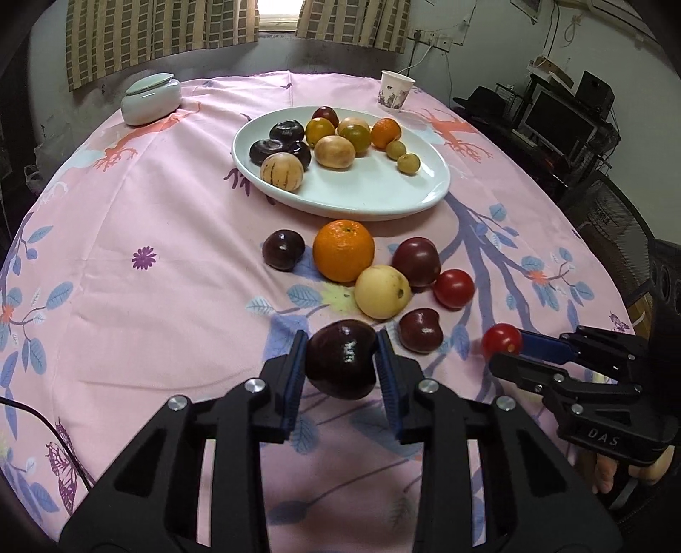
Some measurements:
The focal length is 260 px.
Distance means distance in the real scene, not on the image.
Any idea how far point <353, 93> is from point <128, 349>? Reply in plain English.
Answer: Straight line: 0.629 m.
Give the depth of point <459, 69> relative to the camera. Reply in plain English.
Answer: It's roughly 1.000 m from the lens.
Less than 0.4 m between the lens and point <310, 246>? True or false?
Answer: True
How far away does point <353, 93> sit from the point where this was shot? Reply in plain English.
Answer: I'd say 0.512 m.
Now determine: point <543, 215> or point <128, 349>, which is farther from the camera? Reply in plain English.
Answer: My answer is point <543, 215>.
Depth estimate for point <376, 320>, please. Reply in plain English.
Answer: Roughly 0.183 m from the viewpoint.
